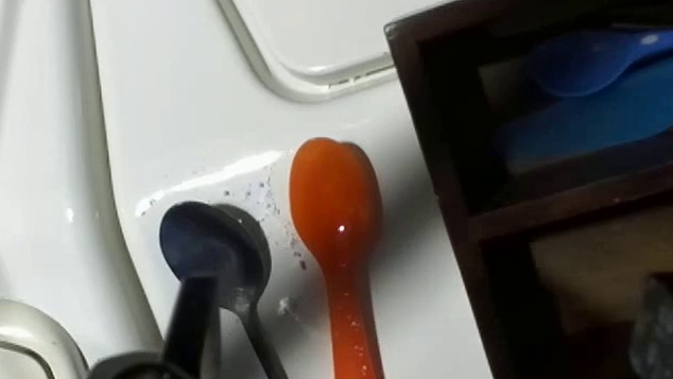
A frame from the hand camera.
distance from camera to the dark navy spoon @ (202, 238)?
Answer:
approximately 31.1 centimeters
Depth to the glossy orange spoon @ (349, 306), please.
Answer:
approximately 31.9 centimeters
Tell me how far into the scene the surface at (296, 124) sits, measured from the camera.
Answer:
approximately 31.9 centimeters
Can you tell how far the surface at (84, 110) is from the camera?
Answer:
approximately 34.4 centimeters
